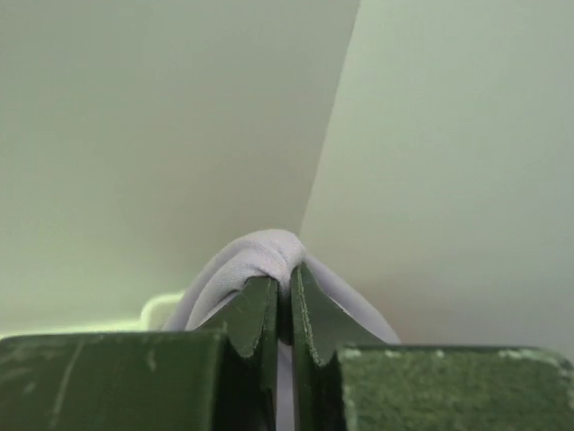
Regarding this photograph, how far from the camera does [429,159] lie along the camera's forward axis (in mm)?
367

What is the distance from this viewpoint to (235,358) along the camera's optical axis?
44 millimetres

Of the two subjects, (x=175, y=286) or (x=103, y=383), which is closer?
(x=103, y=383)

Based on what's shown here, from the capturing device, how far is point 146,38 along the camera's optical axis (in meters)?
0.409

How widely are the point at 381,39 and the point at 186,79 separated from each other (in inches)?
8.65

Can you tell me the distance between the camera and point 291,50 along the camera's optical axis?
45.5 centimetres

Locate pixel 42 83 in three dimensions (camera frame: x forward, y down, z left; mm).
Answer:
(413, -138, 256)

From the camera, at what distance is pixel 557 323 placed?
0.273 metres

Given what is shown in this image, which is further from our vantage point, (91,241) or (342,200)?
(91,241)

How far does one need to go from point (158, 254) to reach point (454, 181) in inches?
17.77

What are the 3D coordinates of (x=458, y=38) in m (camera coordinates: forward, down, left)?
(0.338, -0.151, -0.147)

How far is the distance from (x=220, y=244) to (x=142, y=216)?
132mm

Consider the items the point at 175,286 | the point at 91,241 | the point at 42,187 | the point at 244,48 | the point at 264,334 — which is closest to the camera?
the point at 264,334

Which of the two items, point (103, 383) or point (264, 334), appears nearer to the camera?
point (103, 383)

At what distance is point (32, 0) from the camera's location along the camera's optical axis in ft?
1.178

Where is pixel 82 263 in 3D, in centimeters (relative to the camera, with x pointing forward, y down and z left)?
(59.1, 7.3, 30.7)

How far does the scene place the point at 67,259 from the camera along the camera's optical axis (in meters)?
0.579

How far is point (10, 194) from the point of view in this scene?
488mm

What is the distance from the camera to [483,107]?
316mm

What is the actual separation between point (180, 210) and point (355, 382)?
56.2 cm

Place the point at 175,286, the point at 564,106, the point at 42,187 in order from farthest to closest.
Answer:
the point at 175,286, the point at 42,187, the point at 564,106

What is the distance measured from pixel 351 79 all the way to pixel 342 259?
8.92 inches

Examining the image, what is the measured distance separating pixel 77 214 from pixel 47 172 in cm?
7.3
